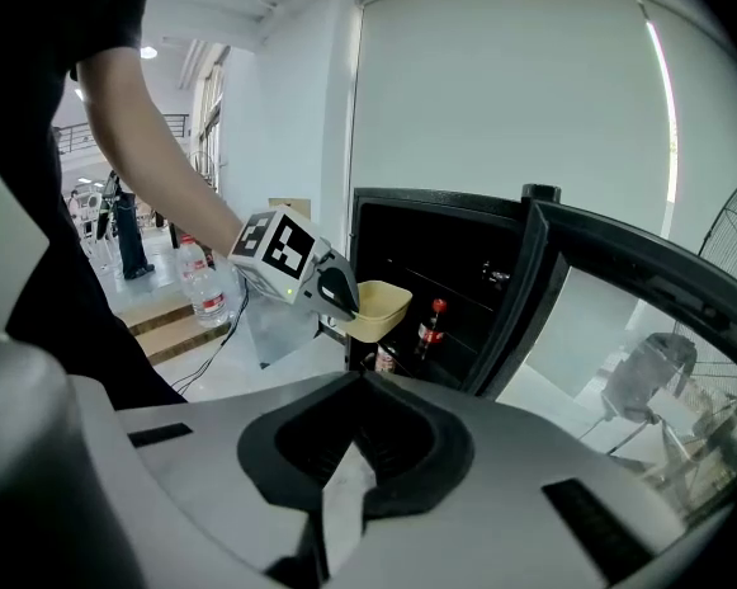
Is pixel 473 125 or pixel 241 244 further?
pixel 473 125

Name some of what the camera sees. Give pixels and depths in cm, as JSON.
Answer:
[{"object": "bottle", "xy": [431, 325], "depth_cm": 44.2}]

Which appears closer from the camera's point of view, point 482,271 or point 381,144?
point 482,271

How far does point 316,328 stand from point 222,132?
3126 mm

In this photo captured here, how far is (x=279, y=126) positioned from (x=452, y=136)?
1313mm

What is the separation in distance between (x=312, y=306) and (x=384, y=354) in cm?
36.5

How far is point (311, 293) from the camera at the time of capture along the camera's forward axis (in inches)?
9.72

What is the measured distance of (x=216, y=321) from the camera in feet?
4.281

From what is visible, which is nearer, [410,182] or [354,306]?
[354,306]

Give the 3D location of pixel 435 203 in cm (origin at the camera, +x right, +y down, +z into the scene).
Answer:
(10.5, -13.9, 27.0)

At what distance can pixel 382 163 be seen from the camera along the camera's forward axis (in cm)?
104.3

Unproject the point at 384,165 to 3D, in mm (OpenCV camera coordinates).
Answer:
(108, -795, 1042)

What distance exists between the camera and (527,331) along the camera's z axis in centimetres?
14.7

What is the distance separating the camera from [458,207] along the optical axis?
0.242 meters

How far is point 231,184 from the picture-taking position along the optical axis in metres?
1.926

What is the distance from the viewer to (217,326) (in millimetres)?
1326

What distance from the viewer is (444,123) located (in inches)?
29.70

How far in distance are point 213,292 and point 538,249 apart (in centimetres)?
172.9
